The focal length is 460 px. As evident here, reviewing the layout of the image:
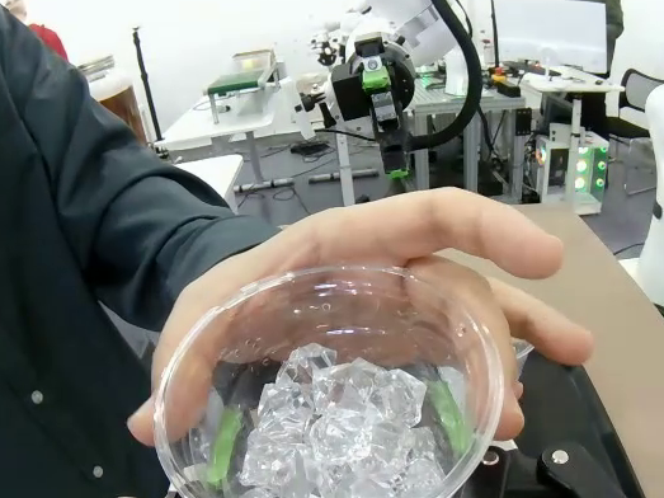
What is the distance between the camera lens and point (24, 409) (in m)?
0.271

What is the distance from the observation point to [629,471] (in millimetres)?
331

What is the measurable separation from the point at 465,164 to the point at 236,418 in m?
2.306

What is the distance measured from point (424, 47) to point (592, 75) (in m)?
2.270

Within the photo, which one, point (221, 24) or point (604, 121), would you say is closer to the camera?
point (604, 121)

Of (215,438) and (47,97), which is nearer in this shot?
(215,438)

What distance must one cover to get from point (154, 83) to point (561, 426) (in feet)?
11.983

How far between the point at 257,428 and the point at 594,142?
2.700 m

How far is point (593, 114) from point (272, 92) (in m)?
1.983

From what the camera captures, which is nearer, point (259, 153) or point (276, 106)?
point (276, 106)

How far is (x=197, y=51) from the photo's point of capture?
10.413 feet

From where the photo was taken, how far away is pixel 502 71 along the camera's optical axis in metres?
2.323

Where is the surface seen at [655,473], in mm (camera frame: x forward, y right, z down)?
(334, 322, 215)

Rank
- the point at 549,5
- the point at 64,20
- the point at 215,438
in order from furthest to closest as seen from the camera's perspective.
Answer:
the point at 64,20 → the point at 549,5 → the point at 215,438

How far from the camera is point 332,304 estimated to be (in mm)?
149

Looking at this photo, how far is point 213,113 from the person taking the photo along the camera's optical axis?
2.249 meters

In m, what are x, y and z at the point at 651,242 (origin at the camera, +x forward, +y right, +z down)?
(0.688, 0.575, -0.020)

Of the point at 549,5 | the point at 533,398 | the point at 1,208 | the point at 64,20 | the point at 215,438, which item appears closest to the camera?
the point at 215,438

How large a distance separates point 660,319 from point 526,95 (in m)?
1.886

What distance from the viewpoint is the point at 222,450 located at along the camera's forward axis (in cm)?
11.7

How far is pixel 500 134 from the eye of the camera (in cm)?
237.8

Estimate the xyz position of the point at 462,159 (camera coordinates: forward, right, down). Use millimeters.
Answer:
(2466, 727, -502)

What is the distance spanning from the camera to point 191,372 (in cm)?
12.8
